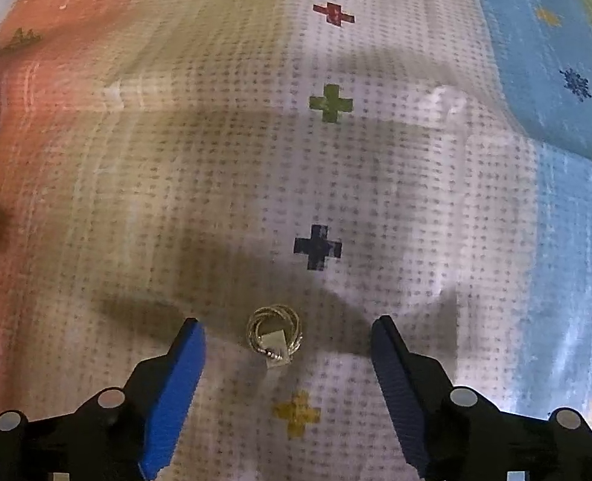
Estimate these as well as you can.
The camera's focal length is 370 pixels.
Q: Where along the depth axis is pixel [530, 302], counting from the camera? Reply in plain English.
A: Measured from the camera, pixel [530, 302] is 121mm away.
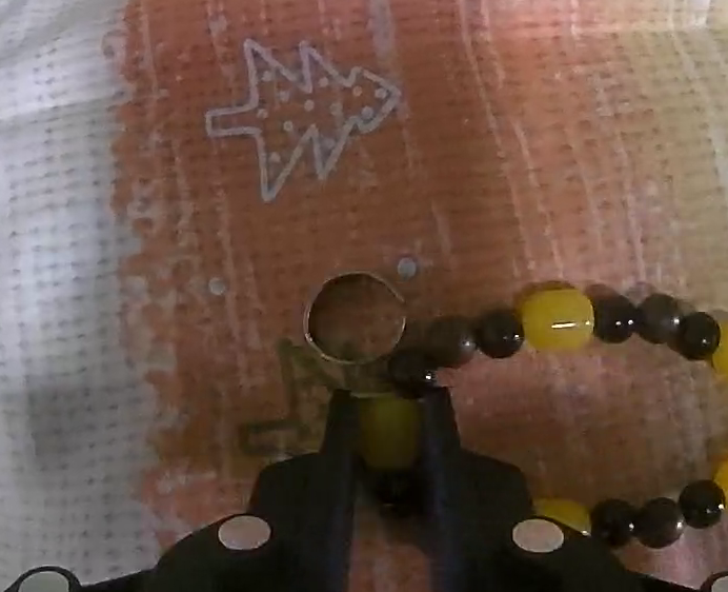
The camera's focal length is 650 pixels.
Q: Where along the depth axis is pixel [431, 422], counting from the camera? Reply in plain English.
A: Measured from the camera, pixel [431, 422] is 106mm away.
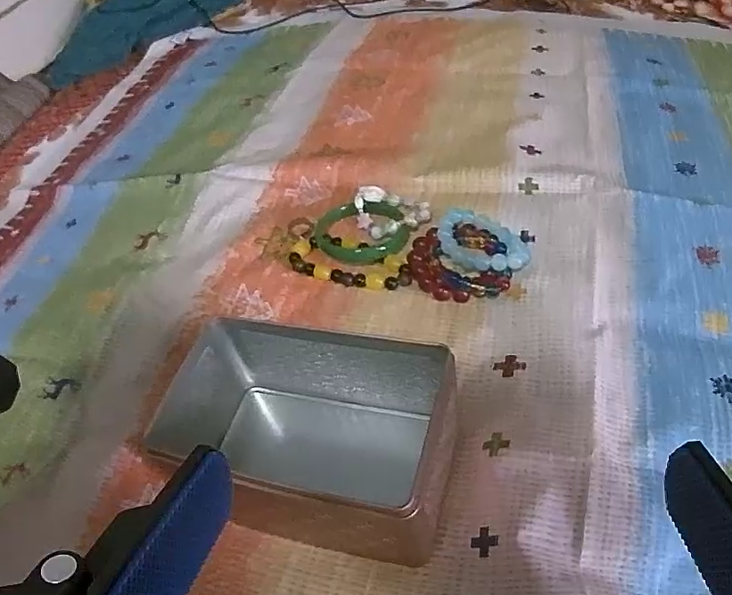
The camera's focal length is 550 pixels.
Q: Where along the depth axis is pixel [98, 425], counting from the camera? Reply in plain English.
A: Measured from the camera, pixel [98, 425] is 340mm away.
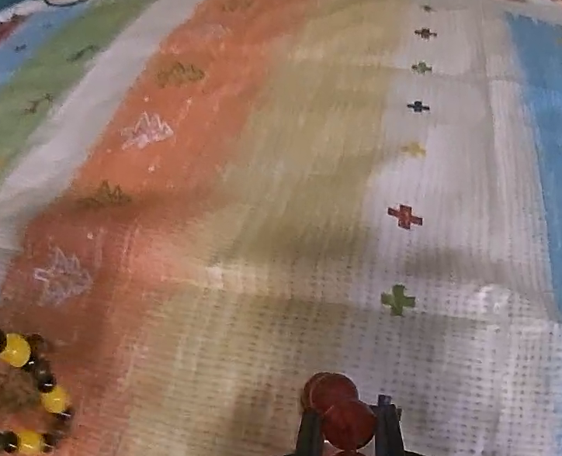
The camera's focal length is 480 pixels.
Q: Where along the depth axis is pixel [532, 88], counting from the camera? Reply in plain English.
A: Measured from the camera, pixel [532, 88] is 340mm away.
